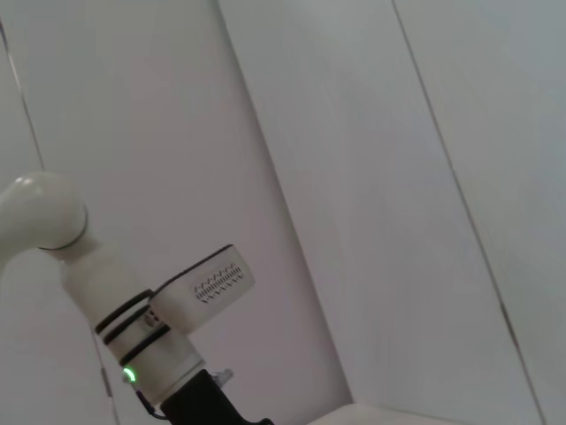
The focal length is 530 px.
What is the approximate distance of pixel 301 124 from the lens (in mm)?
819

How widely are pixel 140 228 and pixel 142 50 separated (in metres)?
0.287

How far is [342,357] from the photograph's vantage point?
0.924m

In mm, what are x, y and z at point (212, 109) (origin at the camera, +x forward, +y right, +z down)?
(913, -130, -178)

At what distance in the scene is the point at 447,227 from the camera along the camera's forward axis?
606 millimetres

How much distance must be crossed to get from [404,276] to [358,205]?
117 millimetres

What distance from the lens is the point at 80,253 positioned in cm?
45.0

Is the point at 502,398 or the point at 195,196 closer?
the point at 502,398

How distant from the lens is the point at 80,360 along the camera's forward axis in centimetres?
77.6

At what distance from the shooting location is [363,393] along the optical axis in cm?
89.2

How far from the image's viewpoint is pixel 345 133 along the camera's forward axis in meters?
0.723

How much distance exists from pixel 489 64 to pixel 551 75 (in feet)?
0.205

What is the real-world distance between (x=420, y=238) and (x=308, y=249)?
302mm

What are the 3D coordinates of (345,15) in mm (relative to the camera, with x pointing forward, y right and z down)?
(650, 68, -239)

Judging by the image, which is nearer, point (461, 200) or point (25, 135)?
point (461, 200)

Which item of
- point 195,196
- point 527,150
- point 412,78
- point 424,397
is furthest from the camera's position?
point 195,196

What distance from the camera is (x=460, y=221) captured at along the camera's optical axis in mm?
586

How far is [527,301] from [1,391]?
668 millimetres

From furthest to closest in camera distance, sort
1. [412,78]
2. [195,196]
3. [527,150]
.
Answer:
1. [195,196]
2. [412,78]
3. [527,150]

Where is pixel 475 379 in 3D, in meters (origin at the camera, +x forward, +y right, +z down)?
(0.645, 0.222, 0.198)

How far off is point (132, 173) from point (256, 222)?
8.79 inches

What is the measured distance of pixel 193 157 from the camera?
2.916 feet
